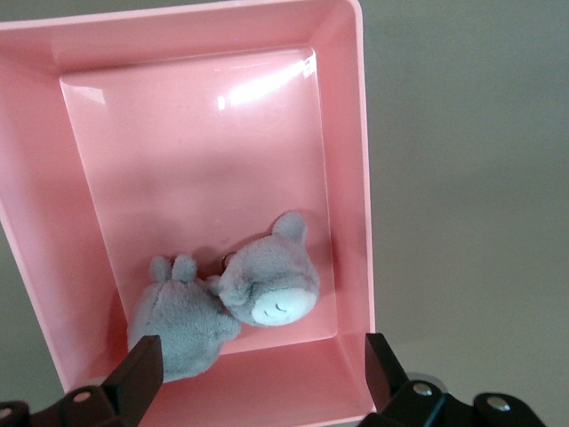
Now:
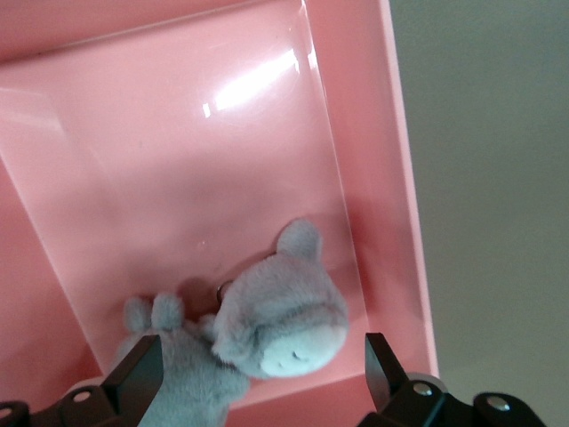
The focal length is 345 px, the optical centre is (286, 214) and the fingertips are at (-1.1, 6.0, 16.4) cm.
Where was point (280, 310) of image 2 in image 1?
[270, 273]
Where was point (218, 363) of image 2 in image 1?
[218, 311]
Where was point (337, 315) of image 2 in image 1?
[311, 284]
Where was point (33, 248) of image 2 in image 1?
[88, 209]
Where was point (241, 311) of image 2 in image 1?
[243, 271]
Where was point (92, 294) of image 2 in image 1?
[126, 249]
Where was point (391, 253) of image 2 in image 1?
[354, 246]
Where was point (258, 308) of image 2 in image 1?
[255, 270]
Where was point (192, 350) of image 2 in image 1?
[201, 298]
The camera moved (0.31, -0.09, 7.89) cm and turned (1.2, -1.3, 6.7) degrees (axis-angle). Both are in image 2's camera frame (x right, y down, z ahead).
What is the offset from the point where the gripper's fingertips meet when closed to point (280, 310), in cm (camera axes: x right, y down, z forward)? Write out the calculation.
Match in image 1: (270, 273)
Lens distortion: small
Corrected for the turn = (270, 273) rotated by (-1.2, 1.3, -6.7) degrees = (285, 281)
Disparity in y = 281 - 310 = -29 px
Pixels from centre = 281 - 214 = 67 px
Depth = (focal length * move down - pixels from centre * move ahead) / disparity = (345 * (-0.09) - 67 * 7.89) / (-29) = (-31.05 - 528.63) / (-29) = -559.68 / (-29) = 19.3 cm
Right of the camera = (x - centre x) * depth / focal length = (280 - 286) * 19.3 / 345 = -0.3 cm
Down from the camera = (y - centre y) * depth / focal length = (310 - 214) * 19.3 / 345 = 5.4 cm
From the fingertips = (right, down, depth) - fingertips = (-0.3, 5.4, 19.3) - (-1.1, 6.0, 16.4) = (0.8, -0.6, 2.9) cm
Between the fingers? no
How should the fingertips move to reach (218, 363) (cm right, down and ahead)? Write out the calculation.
Match in image 1: (218, 311)
Lens distortion: small
Corrected for the turn = (218, 311) rotated by (-1.2, 1.3, -6.7) degrees = (238, 325)
Disparity in y = 325 - 363 = -38 px
Pixels from centre = 325 - 214 = 111 px
Depth = (focal length * move down - pixels from centre * move ahead) / disparity = (345 * (-0.09) - 111 * 7.89) / (-38) = (-31.05 - 875.79) / (-38) = -906.84 / (-38) = 23.9 cm
Right of the camera = (x - centre x) * depth / focal length = (218 - 286) * 23.9 / 345 = -4.7 cm
Down from the camera = (y - centre y) * depth / focal length = (363 - 214) * 23.9 / 345 = 10.3 cm
From the fingertips = (right, down, depth) - fingertips = (-4.7, 10.3, 23.9) - (-1.1, 6.0, 16.4) = (-3.6, 4.3, 7.5) cm
Between the fingers? no
